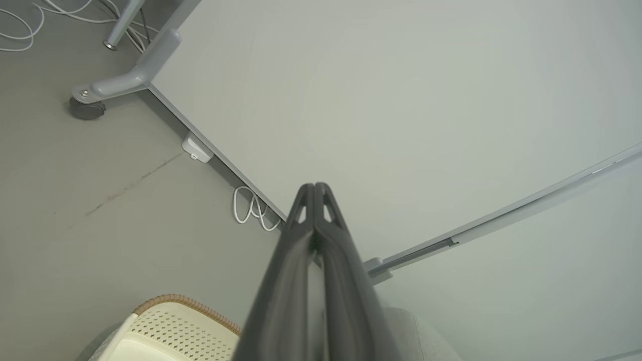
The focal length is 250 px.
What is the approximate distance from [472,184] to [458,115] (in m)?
0.23

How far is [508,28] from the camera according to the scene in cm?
53.2

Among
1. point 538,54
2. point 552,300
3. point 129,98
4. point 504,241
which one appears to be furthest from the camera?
point 552,300

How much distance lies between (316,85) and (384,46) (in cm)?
18.6

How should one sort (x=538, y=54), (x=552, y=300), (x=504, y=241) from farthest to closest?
1. (x=552, y=300)
2. (x=504, y=241)
3. (x=538, y=54)

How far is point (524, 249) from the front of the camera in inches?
32.56

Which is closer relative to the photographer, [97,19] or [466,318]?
[97,19]

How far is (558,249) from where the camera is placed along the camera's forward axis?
2.648 ft

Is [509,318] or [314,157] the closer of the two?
[314,157]

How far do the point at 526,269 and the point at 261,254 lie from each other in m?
0.94

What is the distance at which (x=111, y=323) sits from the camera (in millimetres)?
412

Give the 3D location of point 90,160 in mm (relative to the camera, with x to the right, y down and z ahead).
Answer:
(-507, -26, 521)

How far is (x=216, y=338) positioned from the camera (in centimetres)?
43.4

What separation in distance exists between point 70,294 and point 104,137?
0.36 m

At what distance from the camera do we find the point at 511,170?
0.70 meters

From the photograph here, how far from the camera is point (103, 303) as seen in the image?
0.42 metres

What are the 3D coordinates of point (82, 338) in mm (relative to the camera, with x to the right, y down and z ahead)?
(-388, 270, 370)

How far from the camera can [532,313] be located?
97.6cm

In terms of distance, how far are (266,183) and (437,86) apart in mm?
565

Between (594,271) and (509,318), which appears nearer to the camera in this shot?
(594,271)

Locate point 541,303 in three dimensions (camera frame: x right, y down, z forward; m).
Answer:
(0.880, 0.524, 0.941)

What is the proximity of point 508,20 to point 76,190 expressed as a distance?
3.203 ft

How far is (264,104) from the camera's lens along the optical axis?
2.217ft
